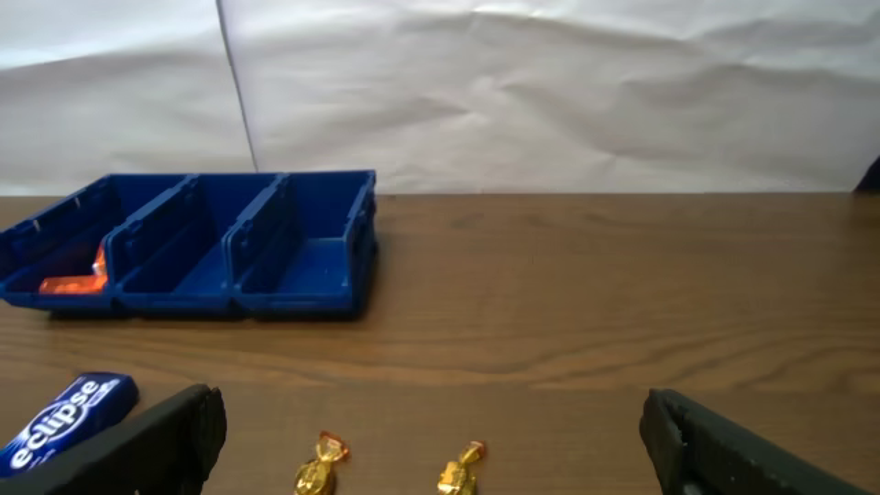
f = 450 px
Taken left-right from the claw, the gold candy at [332, 451] is located 0.066 m left.
Looking down the gripper's axis, the fingertips are behind the gold candy at [332, 451] by 0.106 m.
Seen from the hand camera, aiming at the gold candy at [332, 451] calls for a shift down.
